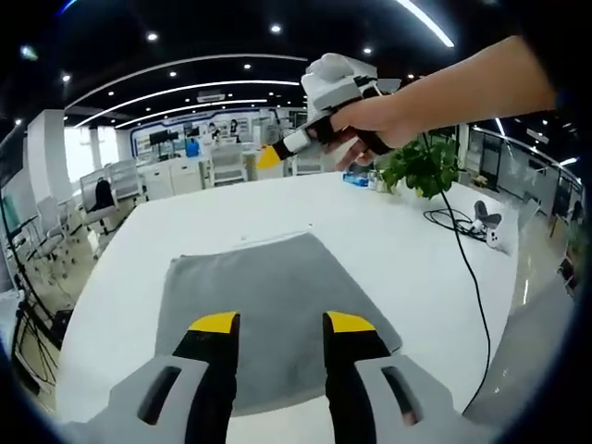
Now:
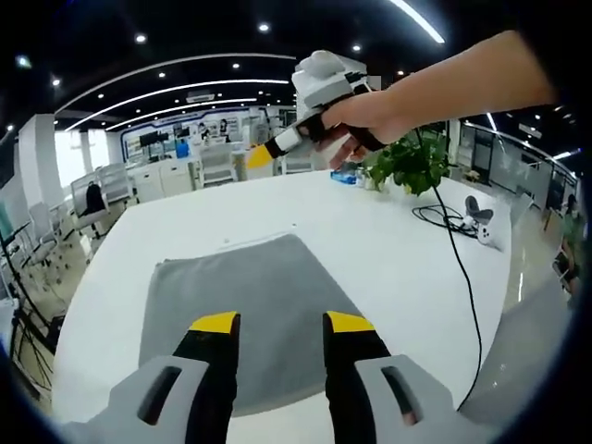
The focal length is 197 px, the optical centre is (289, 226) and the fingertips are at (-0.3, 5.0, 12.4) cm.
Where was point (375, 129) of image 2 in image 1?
[383, 133]
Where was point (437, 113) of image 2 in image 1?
[445, 117]
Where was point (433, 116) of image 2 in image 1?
[440, 120]
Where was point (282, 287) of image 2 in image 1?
[300, 285]
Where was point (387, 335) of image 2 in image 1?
[404, 335]
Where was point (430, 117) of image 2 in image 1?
[438, 121]
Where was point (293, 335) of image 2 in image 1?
[311, 333]
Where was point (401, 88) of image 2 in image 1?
[410, 92]
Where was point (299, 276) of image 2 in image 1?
[316, 274]
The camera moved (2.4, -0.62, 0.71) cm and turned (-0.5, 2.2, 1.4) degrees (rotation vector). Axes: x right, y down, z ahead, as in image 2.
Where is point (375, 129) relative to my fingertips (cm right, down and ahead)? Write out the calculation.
Same point in image 1: (383, 133)
Lens distortion: too large to triangulate
Depth ≈ 20.3 cm
Right of the camera ≈ 10.5 cm
Down from the camera ≈ -11.8 cm
Offset = (right, down, depth) - fingertips = (10.5, -11.8, 20.3) - (-0.3, 5.0, 12.4) = (10.8, -16.8, 7.9) cm
Between the fingers? no
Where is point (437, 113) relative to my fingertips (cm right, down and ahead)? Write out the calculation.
Same point in image 1: (445, 117)
Lens distortion: too large to triangulate
Depth ≈ 13.2 cm
Right of the camera ≈ 15.2 cm
Down from the camera ≈ -11.6 cm
Offset = (right, down, depth) - fingertips = (15.2, -11.6, 13.2) - (-0.3, 5.0, 12.4) = (15.5, -16.6, 0.8) cm
Between the fingers? no
